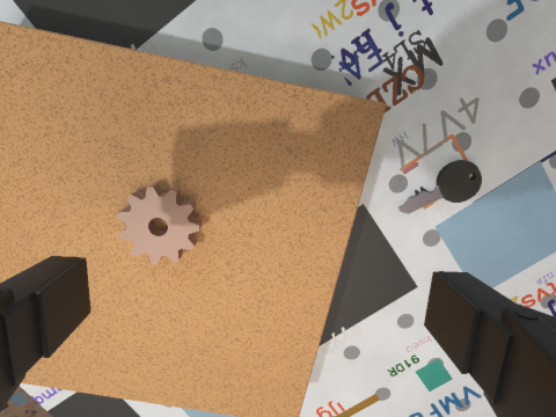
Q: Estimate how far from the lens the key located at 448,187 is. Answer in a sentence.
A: I'd estimate 19.8 cm.
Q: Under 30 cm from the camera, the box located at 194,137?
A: Yes
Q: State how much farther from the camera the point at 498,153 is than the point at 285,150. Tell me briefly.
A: Around 4.0 cm deeper.
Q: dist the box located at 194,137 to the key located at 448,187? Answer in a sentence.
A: The distance is about 14.2 cm.
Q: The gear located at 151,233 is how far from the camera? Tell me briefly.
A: Roughly 15.6 cm from the viewpoint.
